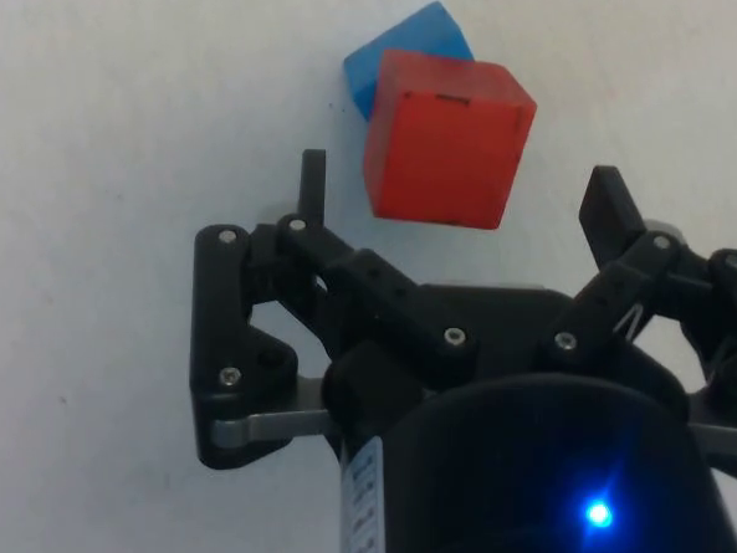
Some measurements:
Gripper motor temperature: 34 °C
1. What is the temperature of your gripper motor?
My gripper motor is at 34 °C.
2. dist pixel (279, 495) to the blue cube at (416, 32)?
30.9 centimetres
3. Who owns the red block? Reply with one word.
Unknown
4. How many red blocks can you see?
I can see one red block.
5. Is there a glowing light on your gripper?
Yes, there is.
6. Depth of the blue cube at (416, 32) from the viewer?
31.3 centimetres
